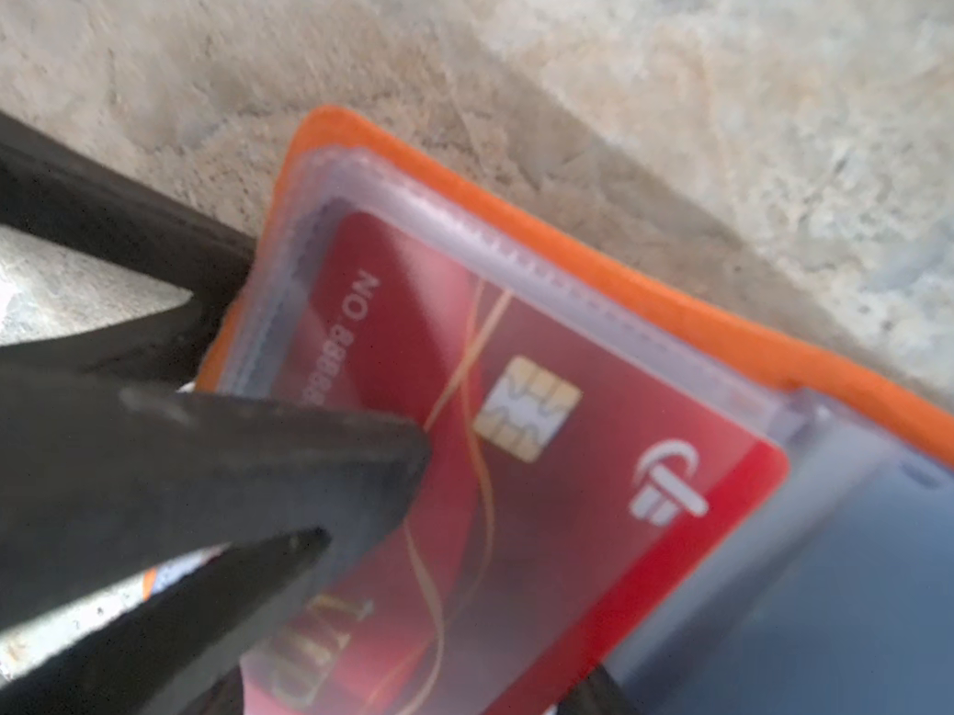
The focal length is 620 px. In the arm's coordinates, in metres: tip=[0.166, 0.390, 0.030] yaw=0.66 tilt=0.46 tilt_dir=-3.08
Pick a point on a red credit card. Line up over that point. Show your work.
Red credit card: pixel (587, 483)
Spot straight below the gripper: (381, 692)
Error right in the image ~ 0.028 m
Error up in the image ~ 0.036 m
Image right, in the arm's axes = (cos(yaw), sin(yaw)) = (cos(0.66), sin(0.66)) = (0.790, 0.613)
Image up, in the arm's axes = (-sin(yaw), cos(yaw)) = (-0.613, 0.790)
Move = error right * image right + error up * image up = 0.028 * (0.790, 0.613) + 0.036 * (-0.613, 0.790) = (0.000, 0.046) m
Target = tip + move = (0.166, 0.390) + (0.000, 0.046) = (0.166, 0.436) m
Distance to move = sqrt(0.000**2 + 0.046**2) = 0.046 m
Lined up already (within 0.02 m)? 0.046 >= 0.02, so no
